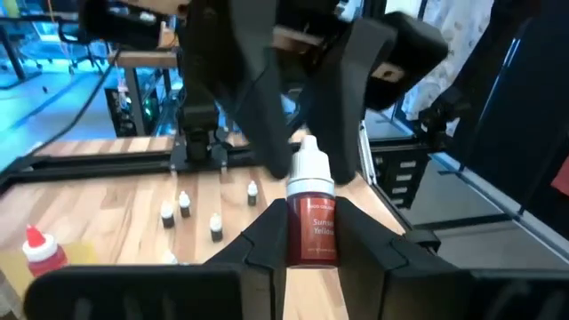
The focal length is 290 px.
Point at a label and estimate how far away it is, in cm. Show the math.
Pixel: (311, 244)
Edges: (316, 198), (318, 258)
Apparent size = √((318 - 316)² + (258 - 198)²) = 60 px
True size ≈ 2.0 cm
Depth = focal length · true size / apparent size = 290 · 2.0 / 60 = 9.7 cm
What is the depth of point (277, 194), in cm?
59.2
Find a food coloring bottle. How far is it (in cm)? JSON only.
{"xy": [311, 226], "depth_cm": 9.3}
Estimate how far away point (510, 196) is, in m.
2.035
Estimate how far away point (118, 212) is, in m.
0.519
